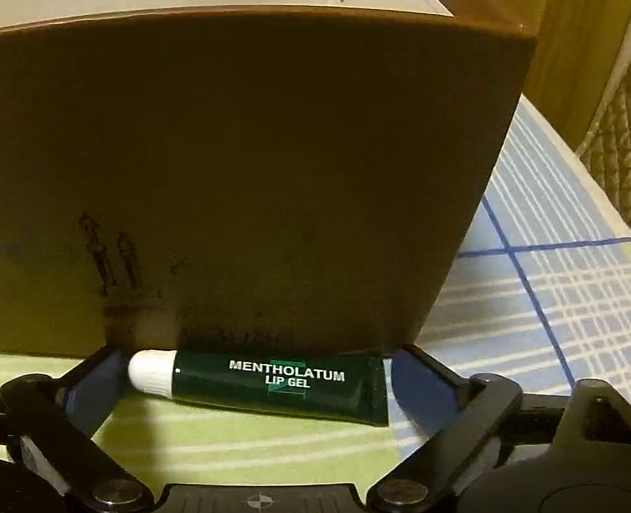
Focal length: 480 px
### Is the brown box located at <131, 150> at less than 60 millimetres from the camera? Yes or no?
No

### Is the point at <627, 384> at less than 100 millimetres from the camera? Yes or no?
No

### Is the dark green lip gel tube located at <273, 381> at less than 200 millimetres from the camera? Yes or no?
Yes

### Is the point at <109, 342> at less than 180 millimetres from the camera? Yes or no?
Yes

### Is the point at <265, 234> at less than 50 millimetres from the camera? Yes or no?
No

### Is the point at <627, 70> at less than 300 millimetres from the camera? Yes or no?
No

